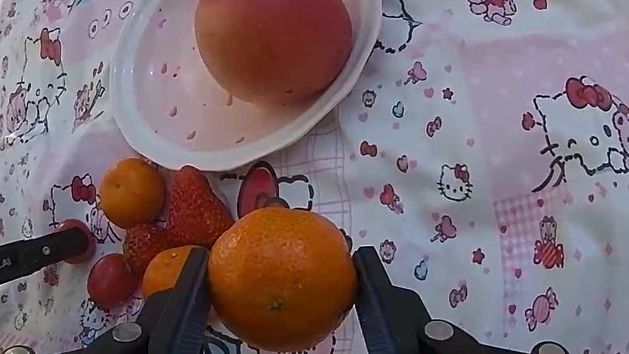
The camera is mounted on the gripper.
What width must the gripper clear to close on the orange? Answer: For the orange, the width is 4.1 centimeters.
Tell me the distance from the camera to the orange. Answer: The orange is at a depth of 9.4 centimeters.
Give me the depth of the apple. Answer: Looking through the camera, the apple is about 17.5 centimeters away.
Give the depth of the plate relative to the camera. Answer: Seen from the camera, the plate lies at a depth of 25.2 centimeters.
